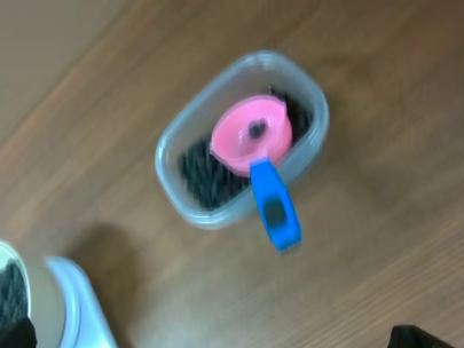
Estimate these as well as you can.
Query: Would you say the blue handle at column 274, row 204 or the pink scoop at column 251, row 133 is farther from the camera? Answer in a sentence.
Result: Comparing how far the blue handle at column 274, row 204 and the pink scoop at column 251, row 133 are from the camera, the farther is the pink scoop.
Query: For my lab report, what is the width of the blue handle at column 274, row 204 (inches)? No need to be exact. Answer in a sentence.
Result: Width-wise, the blue handle at column 274, row 204 comes in at 1 inch.
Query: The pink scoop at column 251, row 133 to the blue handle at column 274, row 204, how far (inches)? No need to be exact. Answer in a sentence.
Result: As the crow flies, the pink scoop at column 251, row 133 to the blue handle at column 274, row 204 is 4 inches.
